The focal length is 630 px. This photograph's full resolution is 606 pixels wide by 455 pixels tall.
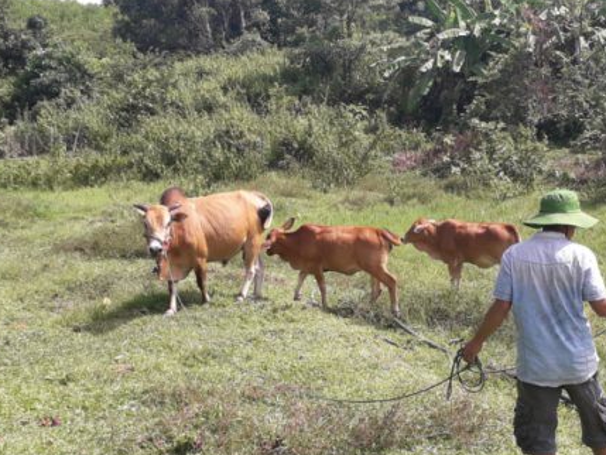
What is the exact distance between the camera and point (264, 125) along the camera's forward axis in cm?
2119

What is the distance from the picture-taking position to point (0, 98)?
33177 mm

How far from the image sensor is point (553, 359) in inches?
149

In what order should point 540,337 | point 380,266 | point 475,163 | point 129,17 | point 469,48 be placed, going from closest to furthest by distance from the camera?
point 540,337, point 380,266, point 475,163, point 469,48, point 129,17

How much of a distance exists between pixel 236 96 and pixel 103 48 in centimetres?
1951

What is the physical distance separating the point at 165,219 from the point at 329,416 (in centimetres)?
379

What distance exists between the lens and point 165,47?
44332 mm

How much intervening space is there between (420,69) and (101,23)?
38987mm

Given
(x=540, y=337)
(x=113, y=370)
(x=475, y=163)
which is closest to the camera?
(x=540, y=337)

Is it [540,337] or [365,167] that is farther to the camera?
[365,167]

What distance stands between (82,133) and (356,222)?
15503mm

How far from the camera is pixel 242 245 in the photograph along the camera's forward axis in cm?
931

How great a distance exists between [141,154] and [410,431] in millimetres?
16976

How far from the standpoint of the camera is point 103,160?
20.1 meters

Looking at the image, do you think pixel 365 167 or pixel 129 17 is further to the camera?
pixel 129 17

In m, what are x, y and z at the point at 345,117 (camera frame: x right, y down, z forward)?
(1.36, -3.49, 20.08)

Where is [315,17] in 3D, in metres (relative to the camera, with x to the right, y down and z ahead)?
(0.73, -11.85, 35.53)

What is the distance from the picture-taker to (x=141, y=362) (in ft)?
20.1

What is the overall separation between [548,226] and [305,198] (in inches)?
495

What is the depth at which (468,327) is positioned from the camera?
7.80m

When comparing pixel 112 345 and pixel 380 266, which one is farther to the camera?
pixel 380 266

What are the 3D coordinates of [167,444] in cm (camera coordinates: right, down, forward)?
(-97, 156, 453)

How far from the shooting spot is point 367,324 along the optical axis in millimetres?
7836
